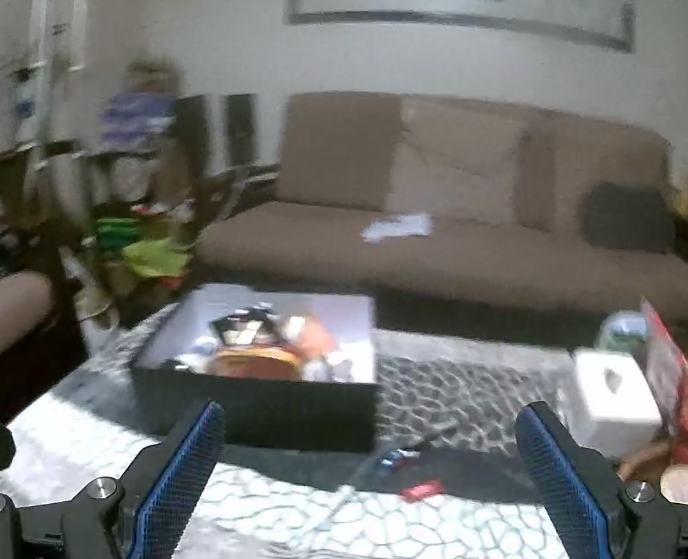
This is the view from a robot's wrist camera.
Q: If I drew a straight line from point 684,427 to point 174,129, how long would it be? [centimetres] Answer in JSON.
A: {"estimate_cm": 225.1}
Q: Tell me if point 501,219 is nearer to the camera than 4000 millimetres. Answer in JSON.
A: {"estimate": true}
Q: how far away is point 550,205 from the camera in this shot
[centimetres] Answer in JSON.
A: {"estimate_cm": 156.7}
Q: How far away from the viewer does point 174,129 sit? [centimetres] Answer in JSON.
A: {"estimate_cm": 195.9}
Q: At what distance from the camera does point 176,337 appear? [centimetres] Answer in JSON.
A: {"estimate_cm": 67.2}
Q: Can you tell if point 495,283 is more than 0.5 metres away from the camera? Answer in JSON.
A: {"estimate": true}
